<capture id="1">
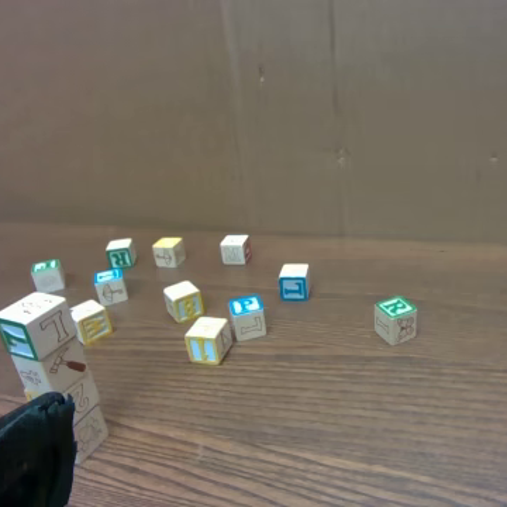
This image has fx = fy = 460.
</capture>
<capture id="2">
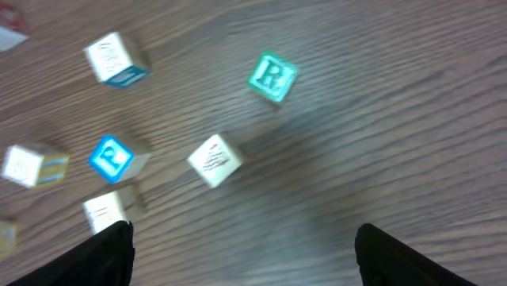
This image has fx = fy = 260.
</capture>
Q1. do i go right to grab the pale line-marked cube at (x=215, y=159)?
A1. No.

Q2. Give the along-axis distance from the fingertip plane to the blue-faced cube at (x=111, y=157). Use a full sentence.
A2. The along-axis distance from the fingertips to the blue-faced cube at (x=111, y=157) works out to 11 centimetres.

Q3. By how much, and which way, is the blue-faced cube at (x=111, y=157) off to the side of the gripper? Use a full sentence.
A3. The left-right offset of the blue-faced cube at (x=111, y=157) with respect to the end effector is 11 centimetres to the left.

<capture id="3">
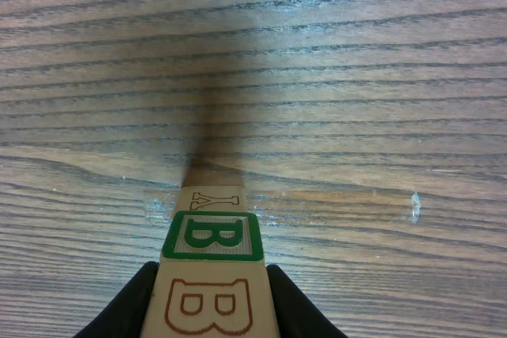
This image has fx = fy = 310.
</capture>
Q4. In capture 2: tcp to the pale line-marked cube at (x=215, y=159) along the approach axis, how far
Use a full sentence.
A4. Moving straight along its axis, the tool tip reaches the level of the pale line-marked cube at (x=215, y=159) after 10 centimetres.

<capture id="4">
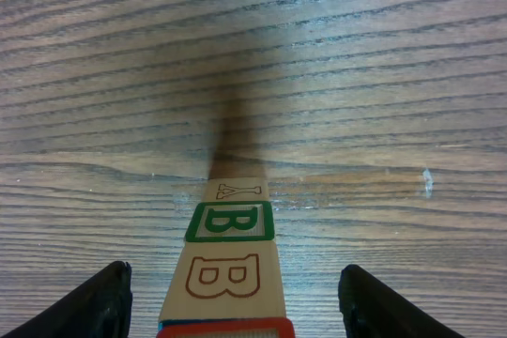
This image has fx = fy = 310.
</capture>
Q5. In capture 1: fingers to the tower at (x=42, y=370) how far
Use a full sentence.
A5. The tower at (x=42, y=370) is located 26 centimetres from the end effector's fingertips.

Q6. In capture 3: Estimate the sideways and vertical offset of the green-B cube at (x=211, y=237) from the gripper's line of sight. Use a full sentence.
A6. The alignment correction needed for the green-B cube at (x=211, y=237) in the gripper frame is 0 centimetres to the left and 1 centimetre up.

